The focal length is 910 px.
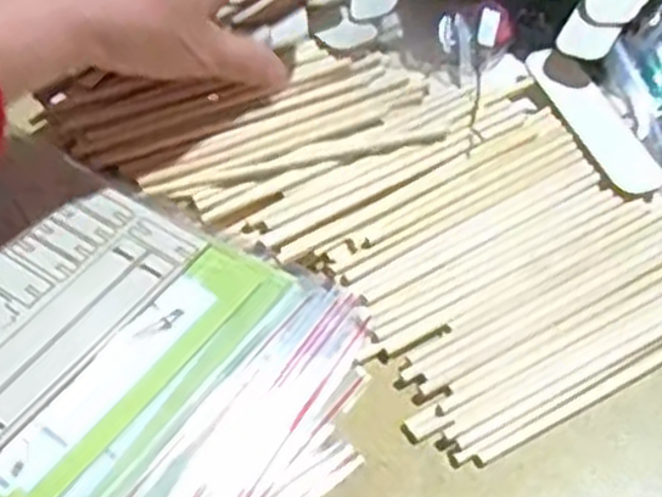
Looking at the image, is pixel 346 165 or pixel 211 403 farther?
pixel 346 165

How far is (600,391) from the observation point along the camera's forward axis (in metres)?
0.38

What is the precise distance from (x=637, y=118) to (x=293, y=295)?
0.688ft

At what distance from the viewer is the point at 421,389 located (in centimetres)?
37.7

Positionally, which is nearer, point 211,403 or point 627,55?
point 211,403

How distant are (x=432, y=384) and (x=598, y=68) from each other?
0.21 meters

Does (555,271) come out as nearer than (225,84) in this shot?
Yes

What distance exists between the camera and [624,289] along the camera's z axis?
1.334 feet

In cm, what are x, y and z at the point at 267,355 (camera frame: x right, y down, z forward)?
(-2.6, 4.3, 36.8)

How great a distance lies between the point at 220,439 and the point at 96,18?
17.1cm

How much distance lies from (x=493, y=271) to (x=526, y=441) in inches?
3.28

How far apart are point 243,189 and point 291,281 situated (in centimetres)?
6.5

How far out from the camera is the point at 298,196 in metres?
0.43

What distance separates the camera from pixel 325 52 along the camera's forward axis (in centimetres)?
48.3

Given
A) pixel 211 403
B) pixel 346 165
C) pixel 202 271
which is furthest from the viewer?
pixel 346 165

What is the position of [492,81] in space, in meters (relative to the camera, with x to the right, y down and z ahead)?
(0.089, -0.093, 0.507)

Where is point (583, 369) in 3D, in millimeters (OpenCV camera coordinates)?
(107, 52, 384)

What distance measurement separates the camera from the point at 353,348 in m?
0.39

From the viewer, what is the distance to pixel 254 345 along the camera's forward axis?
37.1 cm

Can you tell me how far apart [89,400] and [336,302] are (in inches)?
4.36

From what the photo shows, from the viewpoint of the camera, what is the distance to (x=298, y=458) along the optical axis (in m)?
0.36

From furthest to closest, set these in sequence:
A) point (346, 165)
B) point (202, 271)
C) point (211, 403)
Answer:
point (346, 165)
point (202, 271)
point (211, 403)

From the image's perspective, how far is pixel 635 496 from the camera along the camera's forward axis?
350 mm
